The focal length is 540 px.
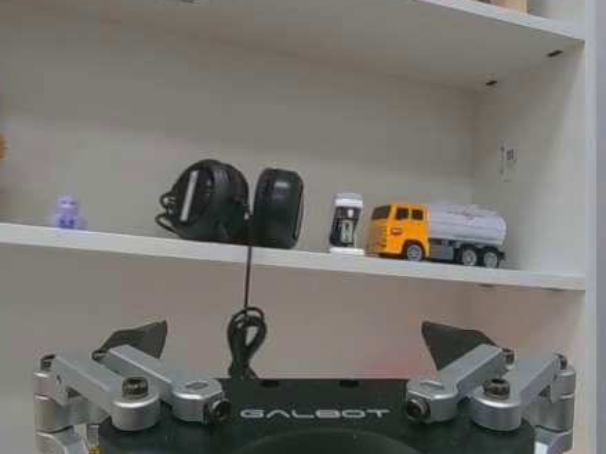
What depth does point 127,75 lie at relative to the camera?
0.77 m

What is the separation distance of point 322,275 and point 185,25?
16.83 inches

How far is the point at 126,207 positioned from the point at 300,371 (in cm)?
35.7

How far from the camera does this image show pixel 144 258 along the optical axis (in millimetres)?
763

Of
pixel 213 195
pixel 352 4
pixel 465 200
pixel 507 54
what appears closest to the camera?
pixel 213 195

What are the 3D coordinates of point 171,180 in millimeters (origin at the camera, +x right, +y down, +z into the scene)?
(-192, -69, 786)

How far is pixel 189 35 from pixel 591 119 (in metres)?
0.58

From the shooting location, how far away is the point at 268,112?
844mm

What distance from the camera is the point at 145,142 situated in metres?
0.78

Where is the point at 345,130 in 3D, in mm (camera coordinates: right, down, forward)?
(69, -159, 890)

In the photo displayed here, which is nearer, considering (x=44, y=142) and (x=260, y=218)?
(x=260, y=218)

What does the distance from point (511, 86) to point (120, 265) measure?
0.68 m

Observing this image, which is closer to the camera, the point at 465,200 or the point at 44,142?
the point at 44,142

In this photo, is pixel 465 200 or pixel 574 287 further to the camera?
pixel 465 200

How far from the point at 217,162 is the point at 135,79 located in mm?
265

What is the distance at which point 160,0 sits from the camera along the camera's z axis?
705 mm

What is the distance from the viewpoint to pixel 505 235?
0.88 meters

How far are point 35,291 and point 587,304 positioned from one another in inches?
28.75

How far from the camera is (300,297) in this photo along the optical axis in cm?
84.1

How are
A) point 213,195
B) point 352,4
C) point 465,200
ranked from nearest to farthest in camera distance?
point 213,195, point 352,4, point 465,200

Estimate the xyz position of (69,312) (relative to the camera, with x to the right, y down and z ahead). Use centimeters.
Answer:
(-31.8, 11.7, 72.6)

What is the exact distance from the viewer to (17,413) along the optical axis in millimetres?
697

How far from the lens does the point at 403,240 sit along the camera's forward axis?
0.76m
